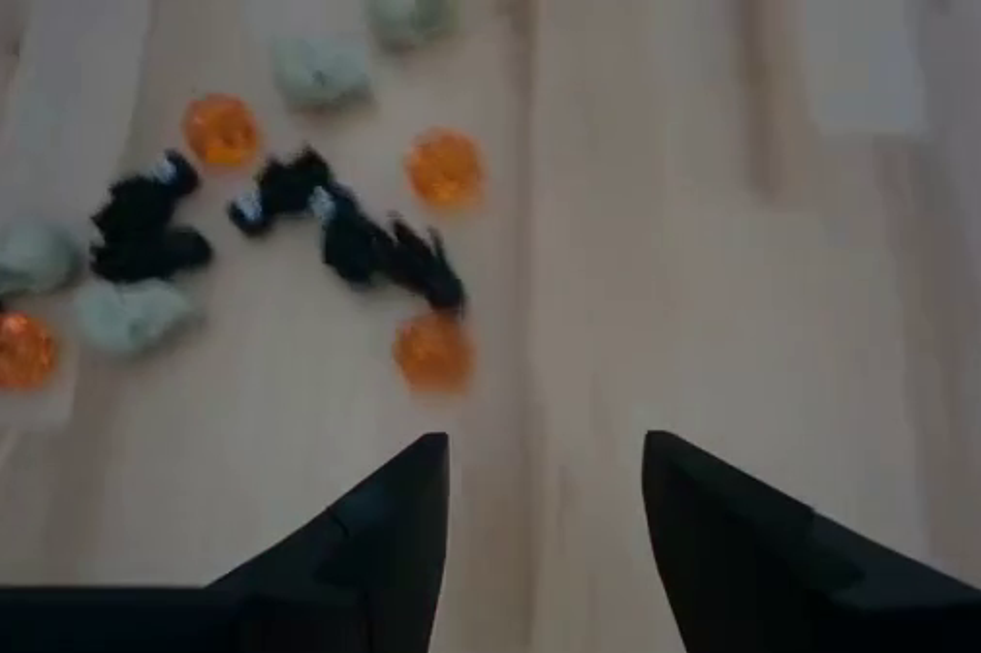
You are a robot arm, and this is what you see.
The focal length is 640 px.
gripper approach offset of the little orange pumpkin trinket at (x=14, y=355): 8.0 centimetres
the little orange pumpkin trinket at (x=14, y=355) left-right offset from the fingertips: left by 14.9 centimetres
